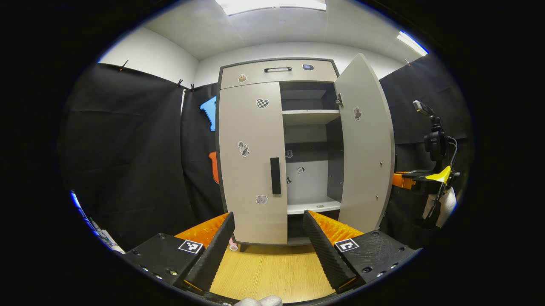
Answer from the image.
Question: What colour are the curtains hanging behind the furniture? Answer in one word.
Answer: Black

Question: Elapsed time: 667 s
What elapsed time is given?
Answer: 667 seconds

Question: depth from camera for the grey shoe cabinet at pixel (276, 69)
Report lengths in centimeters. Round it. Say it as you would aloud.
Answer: Forty-nine centimetres

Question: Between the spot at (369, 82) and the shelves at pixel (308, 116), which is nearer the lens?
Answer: The spot at (369, 82)

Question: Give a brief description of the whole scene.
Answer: A fisheye view shows a pale cabinet with one door open, standing on a light wood surface in front of black curtains. Two gripper jaws with orange inner surfaces and black-and-white markers reach in from the bottom. Bright ceiling lights are visible above.

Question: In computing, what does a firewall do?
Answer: A firewall monitors network traffic and blocks or allows it according to security rules.

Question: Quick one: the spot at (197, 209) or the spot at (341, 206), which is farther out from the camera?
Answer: The spot at (197, 209)

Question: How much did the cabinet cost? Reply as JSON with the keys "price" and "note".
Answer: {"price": null, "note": "The photo can't show what the cabinet cost."}

